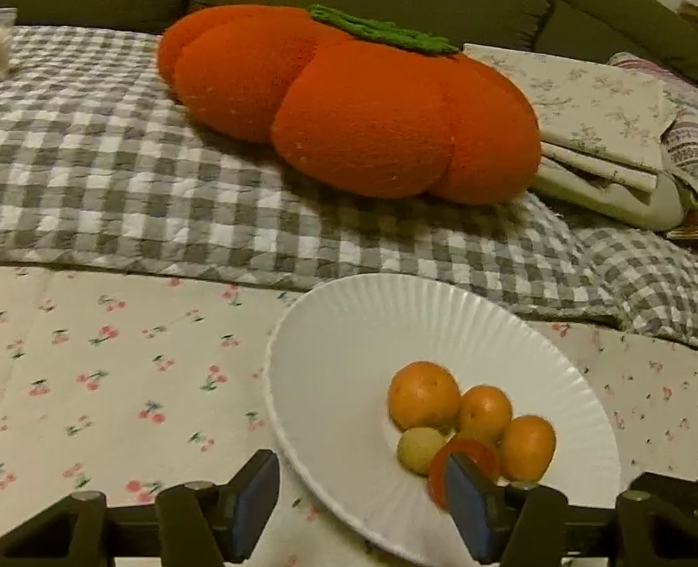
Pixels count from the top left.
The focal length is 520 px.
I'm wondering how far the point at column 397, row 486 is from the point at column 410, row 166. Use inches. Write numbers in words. nine inches
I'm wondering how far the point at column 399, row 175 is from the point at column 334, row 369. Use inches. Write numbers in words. six inches
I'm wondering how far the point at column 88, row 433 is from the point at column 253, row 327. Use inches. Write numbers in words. five inches
